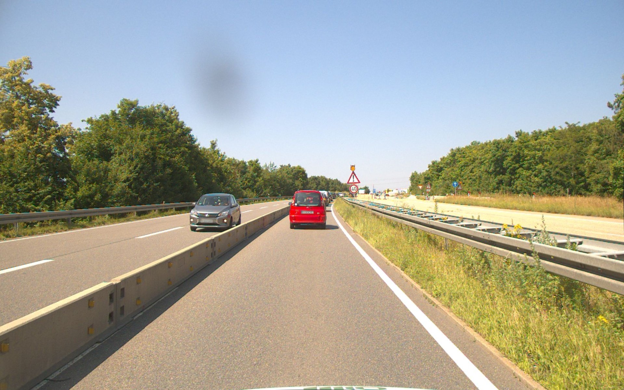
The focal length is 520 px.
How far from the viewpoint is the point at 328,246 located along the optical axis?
15.6 metres

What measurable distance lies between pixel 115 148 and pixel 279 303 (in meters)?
35.0

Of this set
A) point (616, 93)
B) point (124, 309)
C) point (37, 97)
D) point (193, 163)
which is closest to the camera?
point (124, 309)

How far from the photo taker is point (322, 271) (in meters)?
10.5

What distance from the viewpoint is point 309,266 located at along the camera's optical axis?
36.5 feet

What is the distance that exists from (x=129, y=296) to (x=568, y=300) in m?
4.95

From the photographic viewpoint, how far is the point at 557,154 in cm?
7180

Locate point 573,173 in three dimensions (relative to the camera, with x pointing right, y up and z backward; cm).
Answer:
(3470, 245, -7113)

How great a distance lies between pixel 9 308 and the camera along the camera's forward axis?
695 cm

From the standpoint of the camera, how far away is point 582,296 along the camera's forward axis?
221 inches

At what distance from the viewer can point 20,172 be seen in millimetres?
27283

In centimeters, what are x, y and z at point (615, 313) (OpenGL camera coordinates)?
(270, -105, -475)

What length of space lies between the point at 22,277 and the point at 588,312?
9.12m

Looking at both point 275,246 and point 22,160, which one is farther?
point 22,160

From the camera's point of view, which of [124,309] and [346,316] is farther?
[346,316]

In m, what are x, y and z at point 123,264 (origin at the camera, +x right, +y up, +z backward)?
(-4.17, -1.50, -11.35)

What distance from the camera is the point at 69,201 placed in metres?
32.0

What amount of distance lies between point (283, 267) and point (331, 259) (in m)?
1.66

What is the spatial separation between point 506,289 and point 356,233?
1412 cm

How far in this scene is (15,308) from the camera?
7024 mm

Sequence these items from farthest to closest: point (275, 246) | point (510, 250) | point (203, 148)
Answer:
1. point (203, 148)
2. point (275, 246)
3. point (510, 250)

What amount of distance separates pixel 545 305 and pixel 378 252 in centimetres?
820
